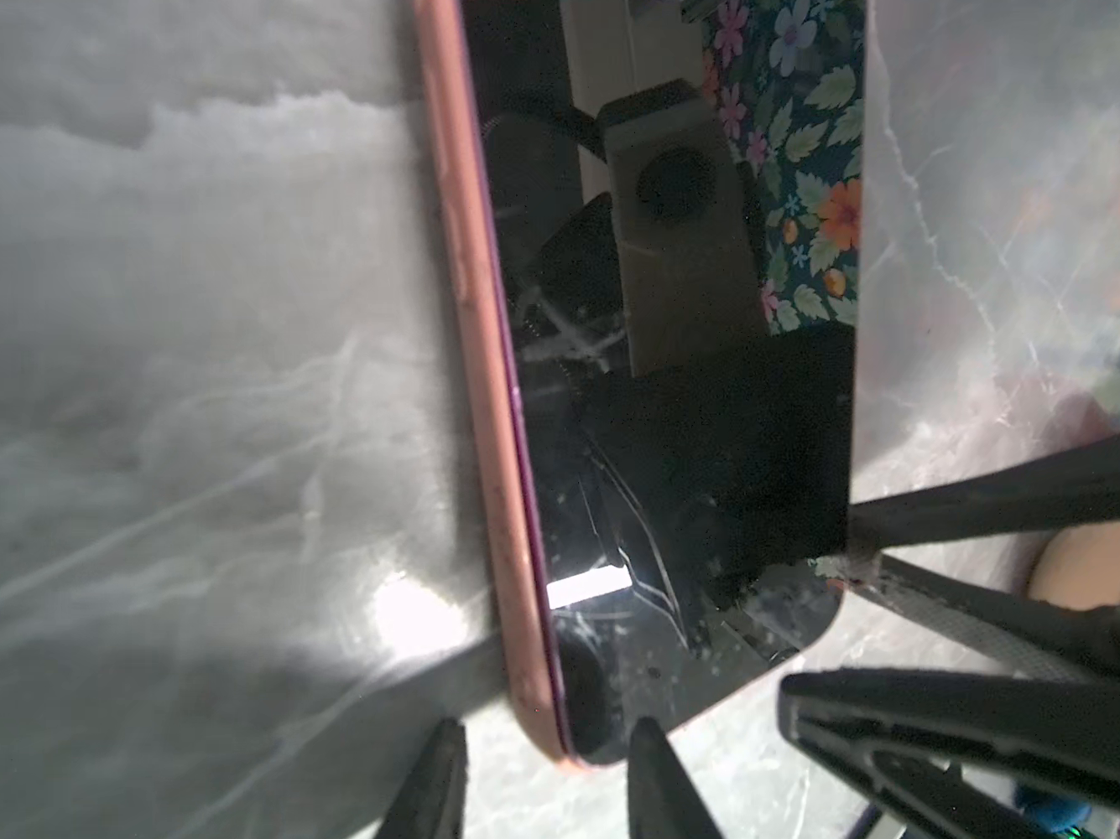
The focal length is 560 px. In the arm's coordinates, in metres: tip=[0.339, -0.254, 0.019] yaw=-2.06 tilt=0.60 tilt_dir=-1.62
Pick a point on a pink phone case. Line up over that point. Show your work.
Pink phone case: at (472, 271)
Spot straight below the gripper: (537, 745)
Error right in the image ≈ -0.009 m
Error up in the image ≈ 0.074 m
Image right, in the arm's axes = (cos(yaw), sin(yaw)) = (cos(-2.06), sin(-2.06)) = (-0.470, -0.883)
Image up, in the arm's axes = (-sin(yaw), cos(yaw)) = (0.883, -0.470)
Move = error right * image right + error up * image up = -0.009 * (-0.470, -0.883) + 0.074 * (0.883, -0.470) = (0.070, -0.027) m
Goal = tip + move = (0.339, -0.254) + (0.070, -0.027) = (0.409, -0.281) m
Length of the move = sqrt(0.070^2 + (-0.027)^2) = 0.075 m
Lined up before the move (within 0.02 m)? 0.075 >= 0.02, so no
